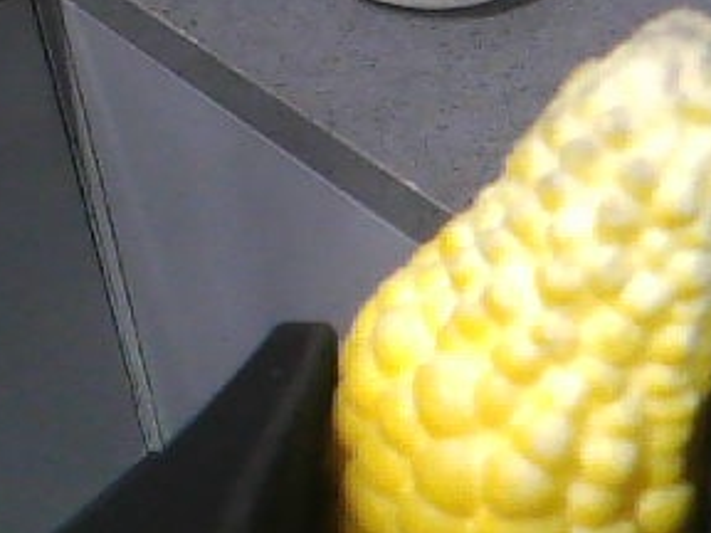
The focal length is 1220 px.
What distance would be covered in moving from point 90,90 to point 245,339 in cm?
24.4

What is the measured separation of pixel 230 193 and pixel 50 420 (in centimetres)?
48.2

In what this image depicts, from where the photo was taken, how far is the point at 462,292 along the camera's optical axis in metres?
0.106

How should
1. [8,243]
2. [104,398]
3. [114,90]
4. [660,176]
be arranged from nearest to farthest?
[660,176], [114,90], [8,243], [104,398]

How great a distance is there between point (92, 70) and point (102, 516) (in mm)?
916

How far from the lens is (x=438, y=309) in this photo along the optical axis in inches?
4.22

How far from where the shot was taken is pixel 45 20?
96.7cm

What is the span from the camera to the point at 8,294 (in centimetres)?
113.5

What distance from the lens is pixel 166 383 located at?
130.7 cm

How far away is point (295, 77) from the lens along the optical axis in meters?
0.781

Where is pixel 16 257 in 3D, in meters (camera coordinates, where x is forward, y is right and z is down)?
(1.111, -0.288, -0.011)

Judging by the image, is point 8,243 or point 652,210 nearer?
point 652,210

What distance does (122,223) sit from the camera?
3.680 feet

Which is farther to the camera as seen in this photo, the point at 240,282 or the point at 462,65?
the point at 240,282

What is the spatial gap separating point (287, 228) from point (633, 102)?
2.595 feet

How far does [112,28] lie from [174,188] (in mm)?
152

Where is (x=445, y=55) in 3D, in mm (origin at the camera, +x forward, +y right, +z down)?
(791, 58, -137)

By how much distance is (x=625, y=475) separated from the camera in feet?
0.331

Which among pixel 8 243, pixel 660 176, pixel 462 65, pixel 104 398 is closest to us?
pixel 660 176

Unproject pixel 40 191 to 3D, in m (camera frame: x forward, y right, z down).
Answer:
(1.087, -0.264, -0.067)

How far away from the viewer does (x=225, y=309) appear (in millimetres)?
1066

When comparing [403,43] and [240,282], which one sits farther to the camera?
[240,282]

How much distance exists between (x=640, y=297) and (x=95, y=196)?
41.68 inches
